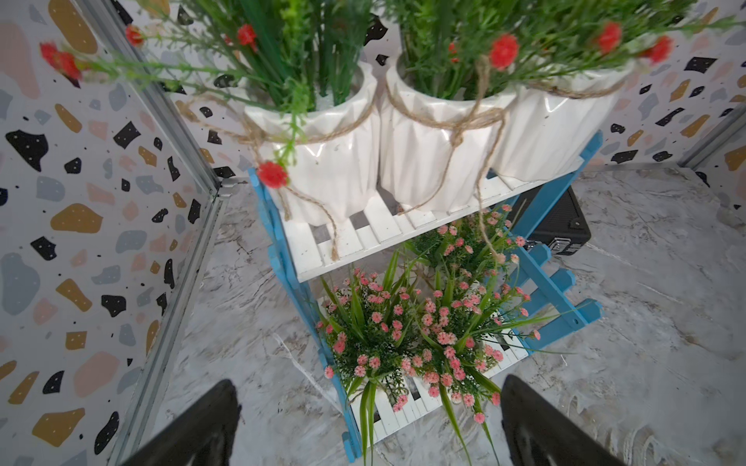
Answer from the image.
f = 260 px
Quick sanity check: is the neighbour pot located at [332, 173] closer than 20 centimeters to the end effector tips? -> Yes.
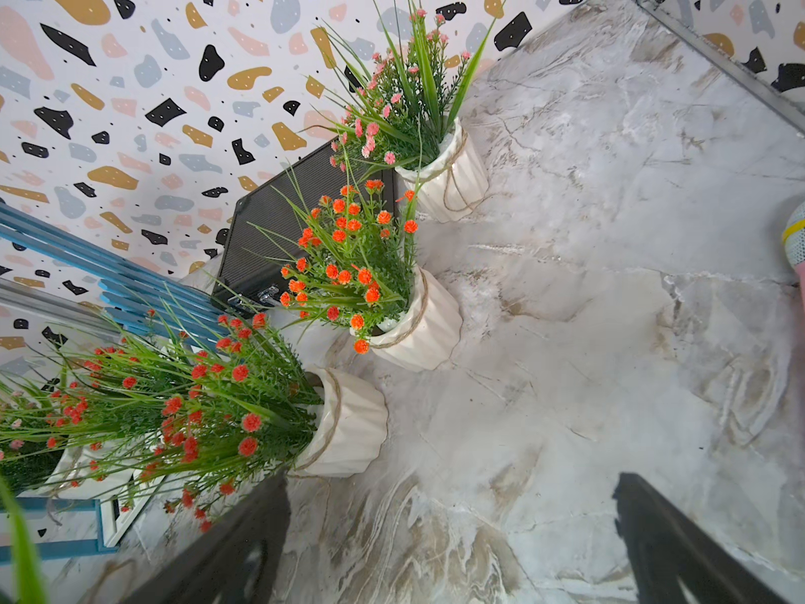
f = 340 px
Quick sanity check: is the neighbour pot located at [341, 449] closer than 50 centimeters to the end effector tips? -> Yes.
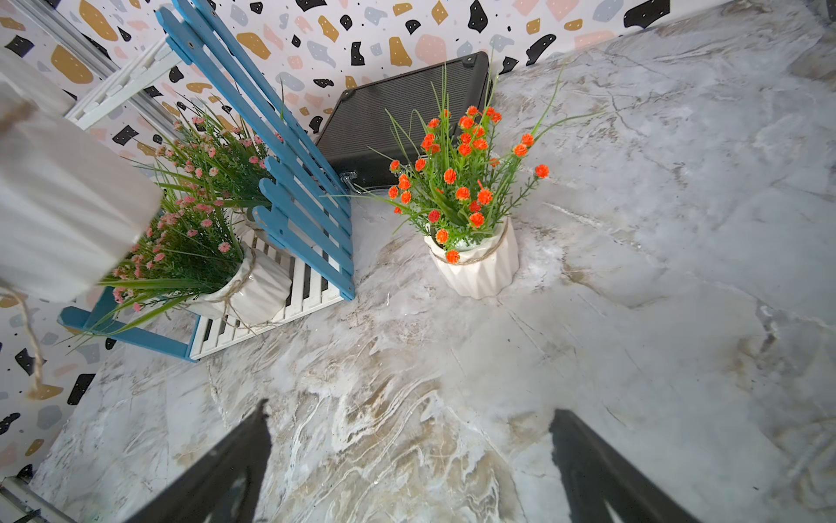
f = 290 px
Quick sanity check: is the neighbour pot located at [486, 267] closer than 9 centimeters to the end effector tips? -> No.
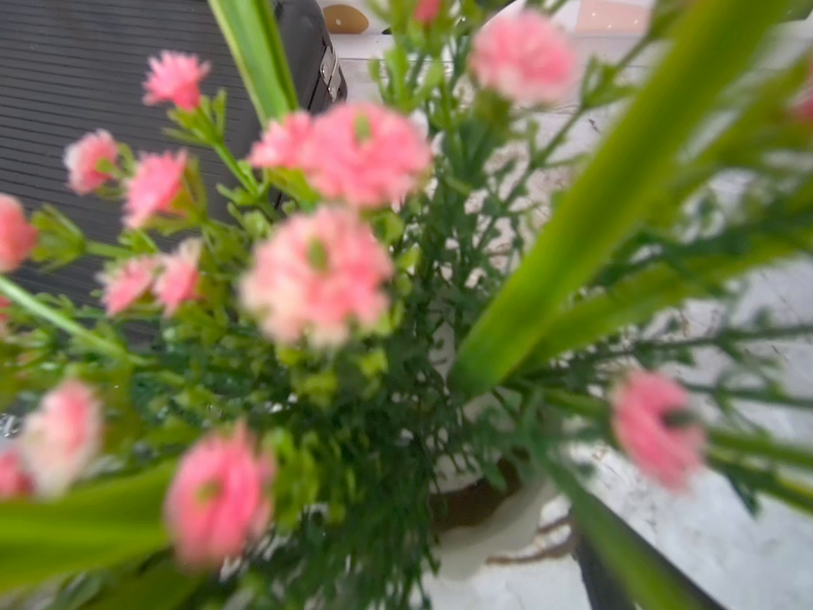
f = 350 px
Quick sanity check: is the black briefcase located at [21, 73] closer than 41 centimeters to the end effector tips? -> Yes.
